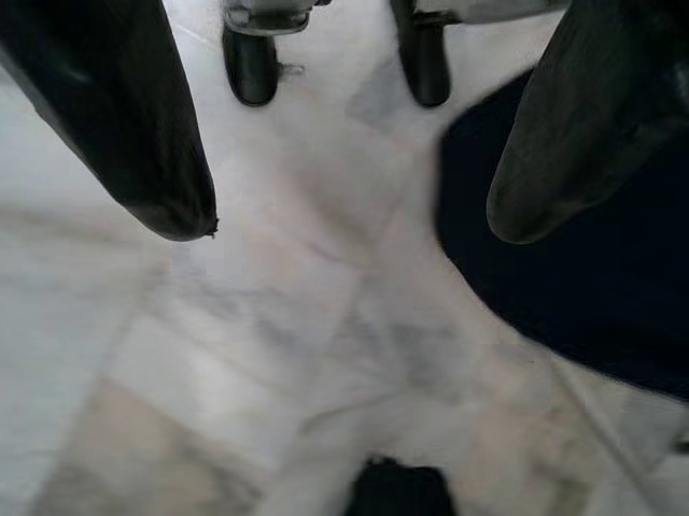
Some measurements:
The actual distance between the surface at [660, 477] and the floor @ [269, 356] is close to 81.8 centimeters.
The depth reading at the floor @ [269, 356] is 61.2 centimeters.
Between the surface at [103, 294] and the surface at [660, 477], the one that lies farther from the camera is the surface at [660, 477].
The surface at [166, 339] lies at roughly 57.5 centimeters from the camera.
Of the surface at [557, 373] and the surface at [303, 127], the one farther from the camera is the surface at [557, 373].
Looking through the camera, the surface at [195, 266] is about 57.1 centimeters away.
